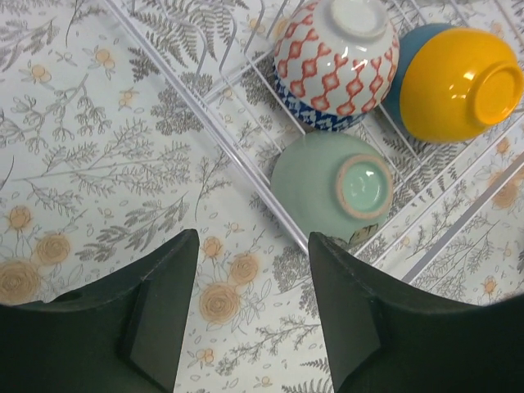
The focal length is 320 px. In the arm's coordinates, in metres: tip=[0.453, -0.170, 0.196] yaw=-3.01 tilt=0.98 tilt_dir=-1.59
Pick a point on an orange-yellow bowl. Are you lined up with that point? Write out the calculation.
Orange-yellow bowl: at (463, 83)
Where the gripper would land if lowered vertically: (215, 232)
Gap right in the image ≈ 0.200 m
Gap up in the image ≈ 0.130 m
Image right, in the arm's axes = (cos(yaw), sin(yaw)) = (cos(-3.01), sin(-3.01)) = (-0.991, -0.131)
Image up, in the arm's axes = (-sin(yaw), cos(yaw)) = (0.131, -0.991)
Move = gap right · image right + gap up · image up = 0.200 · (-0.991, -0.131) + 0.130 · (0.131, -0.991) = (-0.181, -0.155) m
New position = tip + move = (0.453, -0.170) + (-0.181, -0.155) = (0.272, -0.325) m
Distance to move = √((-0.181)² + (-0.155)²) = 0.238 m
Lined up (within 0.02 m)? 0.238 ≥ 0.02, so no
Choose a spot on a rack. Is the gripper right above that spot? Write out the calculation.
Rack: at (246, 52)
Where the gripper would land if lowered vertically: (215, 232)
Gap right in the image ≈ 0.028 m
Gap up in the image ≈ 0.185 m
Image right, in the arm's axes = (cos(yaw), sin(yaw)) = (cos(-3.01), sin(-3.01)) = (-0.991, -0.131)
Image up, in the arm's axes = (-sin(yaw), cos(yaw)) = (0.131, -0.991)
Move = gap right · image right + gap up · image up = 0.028 · (-0.991, -0.131) + 0.185 · (0.131, -0.991) = (-0.004, -0.187) m
New position = tip + move = (0.453, -0.170) + (-0.004, -0.187) = (0.449, -0.357) m
Distance to move = √((-0.004)² + (-0.187)²) = 0.187 m
Lined up (within 0.02 m)? 0.187 ≥ 0.02, so no
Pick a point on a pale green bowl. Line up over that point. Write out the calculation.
Pale green bowl: at (332, 182)
Where the gripper would land if lowered vertically: (215, 232)
Gap right in the image ≈ 0.083 m
Gap up in the image ≈ 0.042 m
Image right, in the arm's axes = (cos(yaw), sin(yaw)) = (cos(-3.01), sin(-3.01)) = (-0.991, -0.131)
Image up, in the arm's axes = (-sin(yaw), cos(yaw)) = (0.131, -0.991)
Move = gap right · image right + gap up · image up = 0.083 · (-0.991, -0.131) + 0.042 · (0.131, -0.991) = (-0.077, -0.052) m
New position = tip + move = (0.453, -0.170) + (-0.077, -0.052) = (0.376, -0.222) m
Distance to move = √((-0.077)² + (-0.052)²) = 0.093 m
Lined up to begin with (within 0.02 m)? 0.093 ≥ 0.02, so no
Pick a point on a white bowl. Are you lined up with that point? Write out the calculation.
White bowl: at (337, 47)
Where the gripper would land if lowered vertically: (215, 232)
Gap right in the image ≈ 0.083 m
Gap up in the image ≈ 0.147 m
Image right, in the arm's axes = (cos(yaw), sin(yaw)) = (cos(-3.01), sin(-3.01)) = (-0.991, -0.131)
Image up, in the arm's axes = (-sin(yaw), cos(yaw)) = (0.131, -0.991)
Move = gap right · image right + gap up · image up = 0.083 · (-0.991, -0.131) + 0.147 · (0.131, -0.991) = (-0.063, -0.157) m
New position = tip + move = (0.453, -0.170) + (-0.063, -0.157) = (0.390, -0.327) m
Distance to move = √((-0.063)² + (-0.157)²) = 0.169 m
Lined up (within 0.02 m)? 0.169 ≥ 0.02, so no
